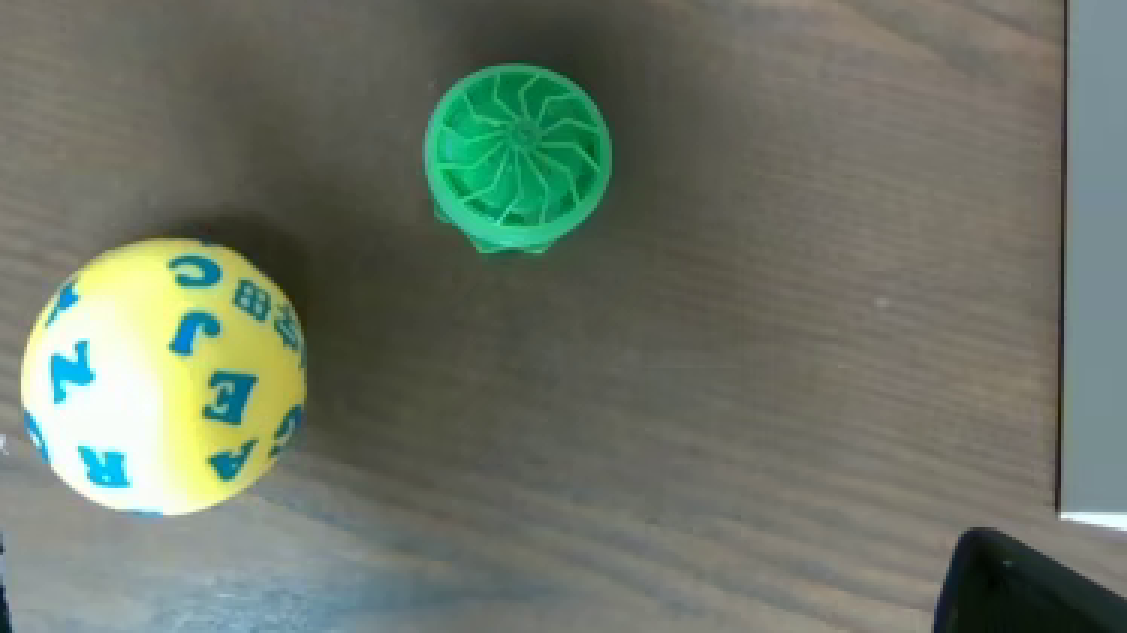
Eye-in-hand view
Question: If you read the image row by row starting at the bottom edge, which of the yellow ball or the green toy comes up first?
Answer: the yellow ball

Question: If I drag the yellow ball straight toward the green toy, which way does it move in the image, right or left?
Answer: right

Question: Which is nearer the left edge of the frame, the green toy or the yellow ball?
Answer: the yellow ball

Question: Using top-left origin pixel coordinates, which of the green toy or the yellow ball has the maximum vertical coordinate?
Answer: the yellow ball

